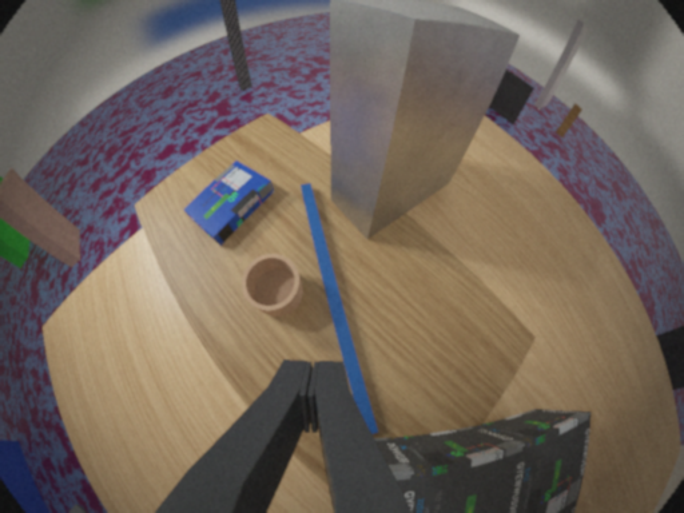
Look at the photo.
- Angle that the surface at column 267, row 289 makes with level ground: 0 deg
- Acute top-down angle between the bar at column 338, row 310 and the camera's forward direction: 18 deg
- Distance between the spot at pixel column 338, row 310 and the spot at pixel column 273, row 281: 7 centimetres
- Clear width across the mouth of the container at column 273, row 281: 4 centimetres
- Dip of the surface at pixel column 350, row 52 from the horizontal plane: 90 deg
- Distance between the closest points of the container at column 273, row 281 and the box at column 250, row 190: 6 centimetres
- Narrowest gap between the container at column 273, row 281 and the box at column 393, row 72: 8 centimetres
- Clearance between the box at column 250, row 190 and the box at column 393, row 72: 7 centimetres
